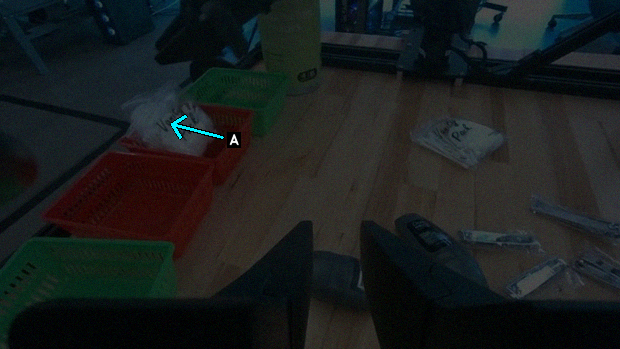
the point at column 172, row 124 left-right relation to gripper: Left
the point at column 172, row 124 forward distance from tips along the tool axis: 315 mm
